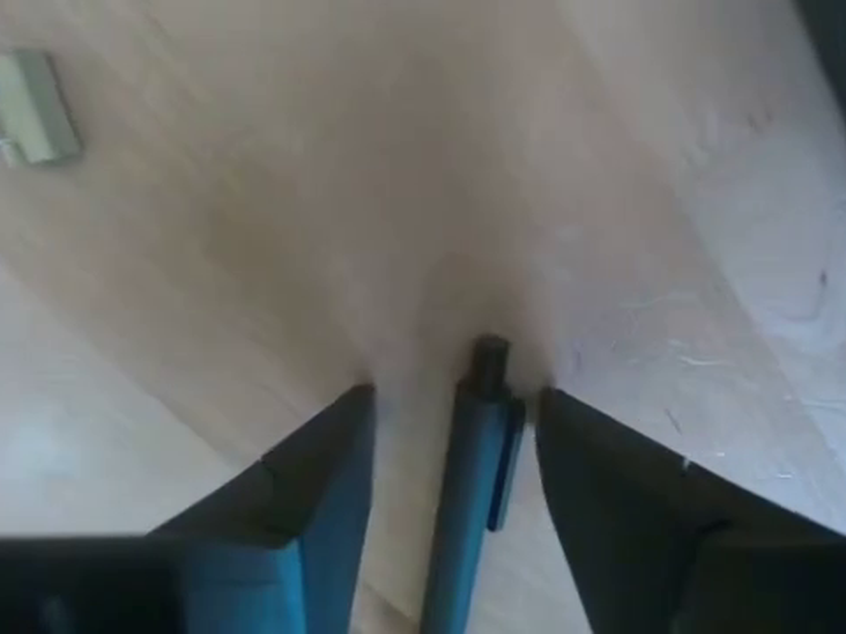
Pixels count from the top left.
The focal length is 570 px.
Operator question: how far should I jog the arm left/right and up/down to center on the binder clip? 0.064 meters left, 0.055 meters up
In the tool frame, what's the up-or-down component of the offset to the grey-green pen from the tool axis? 0.006 meters down
